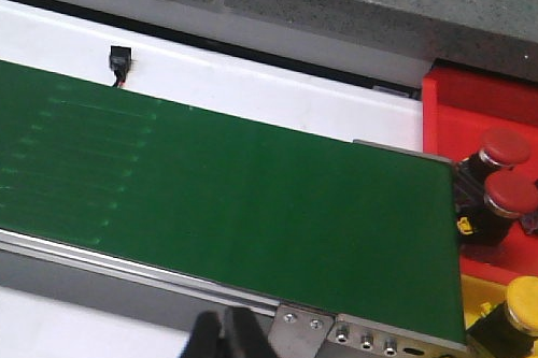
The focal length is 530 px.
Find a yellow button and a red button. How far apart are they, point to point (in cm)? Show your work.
Yellow button: pixel (537, 302), depth ≈ 31.6 cm
Red button: pixel (506, 146), depth ≈ 40.1 cm
Difference in the image plane ≈ 10.5 cm
Depth difference = 40.1 - 31.6 = 8.5 cm
Straight-line distance = √(difference in the image plane² + depth difference²) = √(10.5² + 8.5²) = 13.5 cm
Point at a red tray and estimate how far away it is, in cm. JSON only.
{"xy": [465, 103], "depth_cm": 54.0}
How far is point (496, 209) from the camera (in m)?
0.372
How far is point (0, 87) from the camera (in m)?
0.396
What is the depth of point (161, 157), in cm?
36.9
